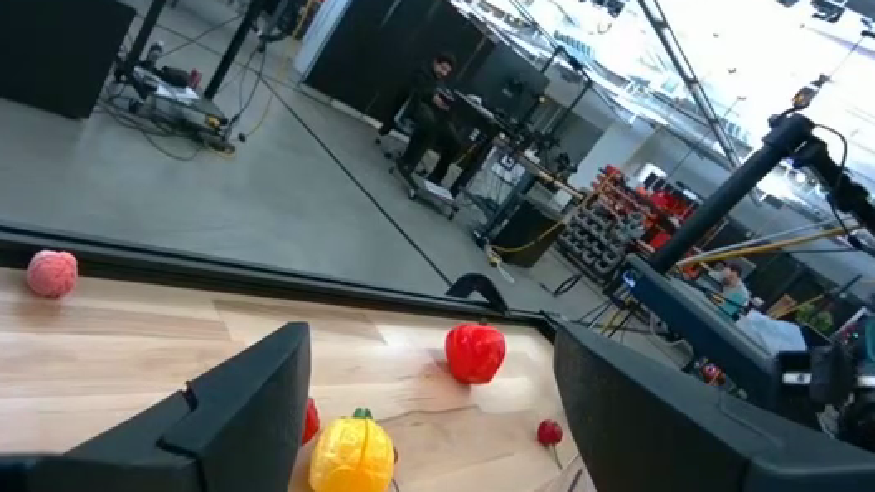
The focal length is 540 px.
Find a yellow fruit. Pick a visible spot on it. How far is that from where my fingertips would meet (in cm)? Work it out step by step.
Where the fingertips would meet: at (435, 346), depth: about 11.0 cm
Yellow fruit: at (353, 456), depth: about 28.2 cm
Ahead = object depth - fingertip depth = 28.2 - 11.0 = 17.2 cm
Right of the fingertips: about -2.7 cm
Down from the fingertips: about 8.8 cm
Total distance = sqrt(ahead^2 + right^2 + down^2) = sqrt(17.2^2 + (-2.7)^2 + 8.8^2) = 19.5 cm
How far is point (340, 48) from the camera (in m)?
4.335
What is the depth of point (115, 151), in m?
2.412
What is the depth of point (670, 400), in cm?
7.1
